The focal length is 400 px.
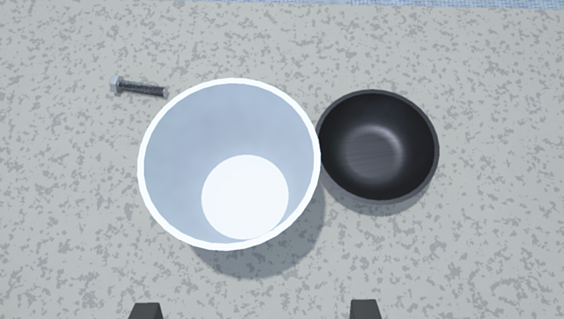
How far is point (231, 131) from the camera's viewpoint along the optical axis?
0.256 metres

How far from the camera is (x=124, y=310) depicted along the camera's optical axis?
25.2 centimetres

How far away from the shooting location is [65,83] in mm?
310

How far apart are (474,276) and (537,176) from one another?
84 mm

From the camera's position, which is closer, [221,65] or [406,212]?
[406,212]

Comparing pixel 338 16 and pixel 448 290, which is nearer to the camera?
pixel 448 290

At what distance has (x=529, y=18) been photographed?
31.9cm

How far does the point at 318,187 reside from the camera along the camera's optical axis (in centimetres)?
27.6

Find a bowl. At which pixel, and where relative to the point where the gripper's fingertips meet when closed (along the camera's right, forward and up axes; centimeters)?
(377,147), offset (7.5, 14.4, 6.0)

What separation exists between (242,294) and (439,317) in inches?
4.78

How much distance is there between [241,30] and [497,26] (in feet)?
0.661

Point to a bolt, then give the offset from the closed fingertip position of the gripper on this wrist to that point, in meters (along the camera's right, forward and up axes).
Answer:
[136, 87], offset (-0.098, 0.160, 0.105)

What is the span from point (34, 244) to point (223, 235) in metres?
0.127

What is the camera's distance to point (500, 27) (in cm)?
31.7

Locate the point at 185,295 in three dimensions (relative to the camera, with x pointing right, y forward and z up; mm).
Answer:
(-61, 254, -85)

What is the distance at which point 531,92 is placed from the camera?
0.974 ft

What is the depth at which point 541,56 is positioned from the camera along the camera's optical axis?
0.307 metres

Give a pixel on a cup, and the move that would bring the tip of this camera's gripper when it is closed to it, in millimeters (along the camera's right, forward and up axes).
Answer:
[229, 164], offset (-28, 142, 49)

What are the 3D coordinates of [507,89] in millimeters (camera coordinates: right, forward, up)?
(166, 298, 52)
